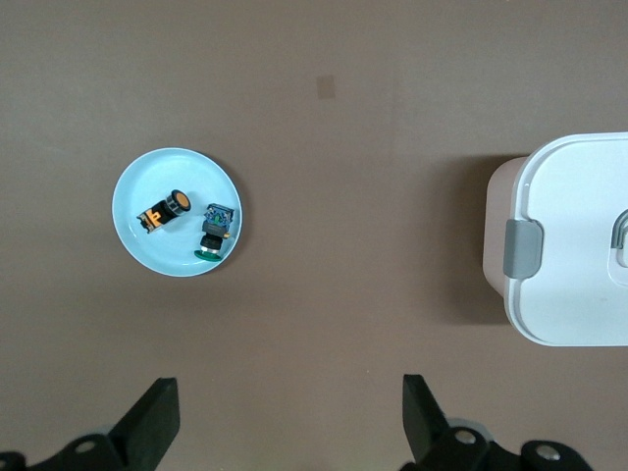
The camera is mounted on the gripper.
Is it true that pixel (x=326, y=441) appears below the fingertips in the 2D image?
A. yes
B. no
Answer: A
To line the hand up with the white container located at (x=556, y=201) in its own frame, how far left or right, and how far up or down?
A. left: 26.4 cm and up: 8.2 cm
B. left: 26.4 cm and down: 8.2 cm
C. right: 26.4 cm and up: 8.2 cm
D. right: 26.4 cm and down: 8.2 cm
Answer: C
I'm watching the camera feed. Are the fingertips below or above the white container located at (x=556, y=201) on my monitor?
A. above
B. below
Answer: B
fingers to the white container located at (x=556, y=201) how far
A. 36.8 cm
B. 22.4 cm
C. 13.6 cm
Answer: A
